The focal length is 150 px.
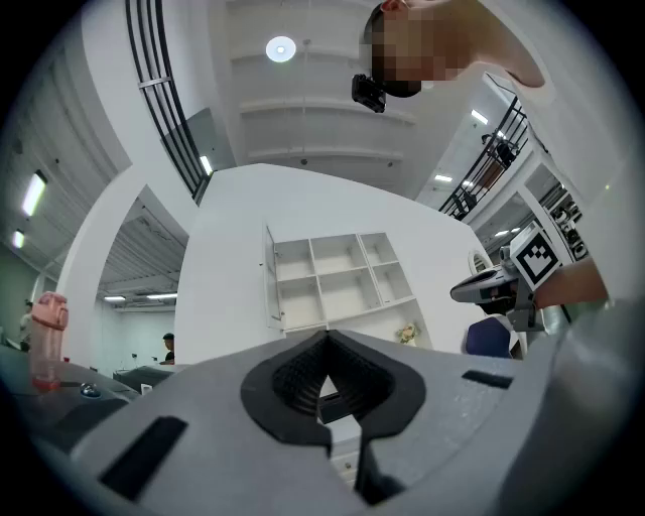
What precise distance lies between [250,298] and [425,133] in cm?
687.4

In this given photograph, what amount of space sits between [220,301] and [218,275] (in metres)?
0.25

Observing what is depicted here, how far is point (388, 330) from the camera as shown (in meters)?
1.14

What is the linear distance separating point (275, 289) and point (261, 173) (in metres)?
1.93

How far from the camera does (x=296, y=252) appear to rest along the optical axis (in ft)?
4.35

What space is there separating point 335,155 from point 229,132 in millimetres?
3337

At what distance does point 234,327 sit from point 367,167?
616.2 cm

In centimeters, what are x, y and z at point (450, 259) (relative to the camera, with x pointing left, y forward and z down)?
(-155.5, 155.5, 3.7)

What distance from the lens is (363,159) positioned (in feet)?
16.07

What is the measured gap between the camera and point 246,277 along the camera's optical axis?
1.24 metres

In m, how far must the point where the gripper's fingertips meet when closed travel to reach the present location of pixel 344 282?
1.21

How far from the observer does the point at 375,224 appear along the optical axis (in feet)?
5.53

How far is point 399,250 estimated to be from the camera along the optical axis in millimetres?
1526

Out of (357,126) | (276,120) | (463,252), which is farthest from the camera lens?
(357,126)

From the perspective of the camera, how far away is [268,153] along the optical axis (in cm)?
414.6

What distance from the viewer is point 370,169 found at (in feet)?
17.22

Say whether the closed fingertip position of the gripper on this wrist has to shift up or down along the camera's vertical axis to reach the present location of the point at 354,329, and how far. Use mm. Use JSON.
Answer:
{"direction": "down", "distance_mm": 525}

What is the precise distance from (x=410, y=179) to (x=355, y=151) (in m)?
2.92

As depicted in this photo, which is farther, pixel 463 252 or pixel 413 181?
pixel 413 181

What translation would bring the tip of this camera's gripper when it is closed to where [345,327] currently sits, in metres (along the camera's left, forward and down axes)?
(-0.157, 1.025, 0.506)

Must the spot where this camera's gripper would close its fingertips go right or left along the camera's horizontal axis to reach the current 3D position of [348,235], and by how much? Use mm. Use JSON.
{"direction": "right", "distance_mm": 193}

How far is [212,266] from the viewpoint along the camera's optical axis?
1.26 m

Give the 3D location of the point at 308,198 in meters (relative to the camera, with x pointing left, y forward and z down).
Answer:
(0.189, 1.798, -0.721)

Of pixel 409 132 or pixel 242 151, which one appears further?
pixel 409 132

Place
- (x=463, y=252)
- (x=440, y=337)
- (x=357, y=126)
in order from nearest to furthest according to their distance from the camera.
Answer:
1. (x=440, y=337)
2. (x=463, y=252)
3. (x=357, y=126)

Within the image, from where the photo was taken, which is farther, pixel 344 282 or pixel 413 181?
pixel 413 181

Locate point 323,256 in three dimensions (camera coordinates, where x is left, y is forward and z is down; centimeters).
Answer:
(1.2, 141.4, 0.0)
